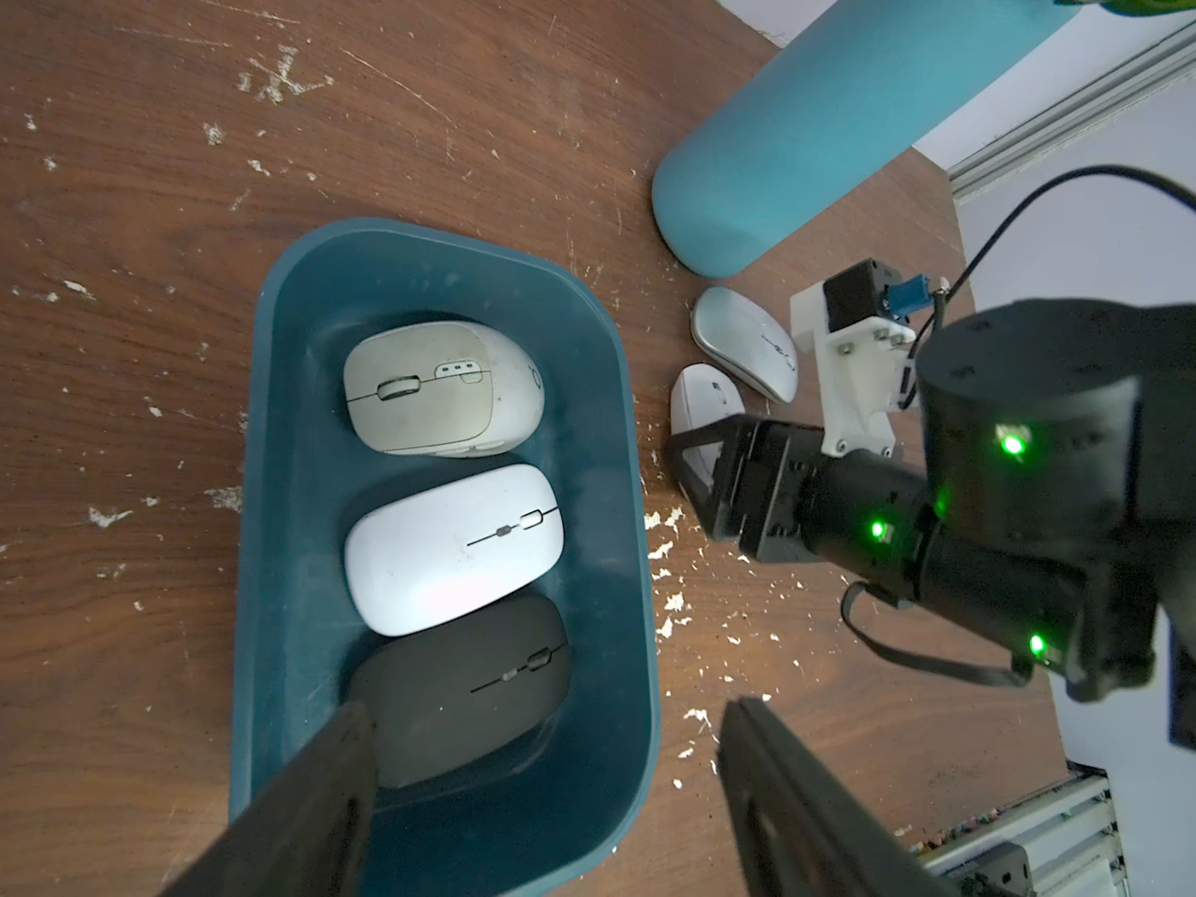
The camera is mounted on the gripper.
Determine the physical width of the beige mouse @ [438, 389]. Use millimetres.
59 mm
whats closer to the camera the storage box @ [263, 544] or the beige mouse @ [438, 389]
the storage box
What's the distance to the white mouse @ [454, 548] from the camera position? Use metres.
0.225 m
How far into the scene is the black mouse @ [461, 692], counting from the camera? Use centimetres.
21.8 cm
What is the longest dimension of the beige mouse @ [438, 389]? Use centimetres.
9.6 cm
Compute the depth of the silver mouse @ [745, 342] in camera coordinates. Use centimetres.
36.9 cm
